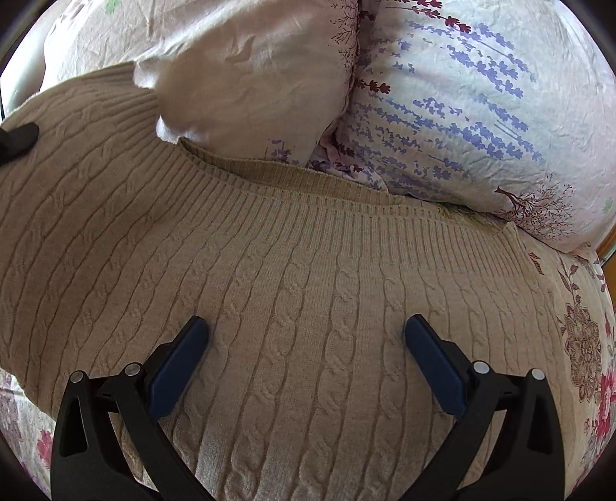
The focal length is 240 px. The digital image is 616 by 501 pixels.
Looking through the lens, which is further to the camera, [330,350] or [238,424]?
[330,350]

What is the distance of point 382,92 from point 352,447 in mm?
213

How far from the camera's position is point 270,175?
6.51 inches

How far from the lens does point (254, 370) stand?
0.289 feet

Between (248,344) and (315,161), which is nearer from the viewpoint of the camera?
(248,344)

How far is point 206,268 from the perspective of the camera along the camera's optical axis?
0.115m

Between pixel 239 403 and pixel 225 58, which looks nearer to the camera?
pixel 239 403

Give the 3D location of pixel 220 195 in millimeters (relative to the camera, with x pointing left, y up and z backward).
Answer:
(59, 37, -150)

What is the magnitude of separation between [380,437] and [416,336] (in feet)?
0.155

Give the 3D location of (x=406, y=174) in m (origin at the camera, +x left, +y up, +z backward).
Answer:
(-0.080, 0.062, -0.173)

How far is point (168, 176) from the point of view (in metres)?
0.133

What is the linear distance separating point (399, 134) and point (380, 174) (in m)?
0.039

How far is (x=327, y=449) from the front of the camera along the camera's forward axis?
0.068 meters

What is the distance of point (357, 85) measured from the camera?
154mm

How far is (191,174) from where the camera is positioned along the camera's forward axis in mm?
146

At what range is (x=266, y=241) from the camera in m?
0.136

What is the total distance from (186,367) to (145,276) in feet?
0.184

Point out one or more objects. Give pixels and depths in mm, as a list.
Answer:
- pillows (443,96): 121 mm
- beige sweater (293,293): 115 mm
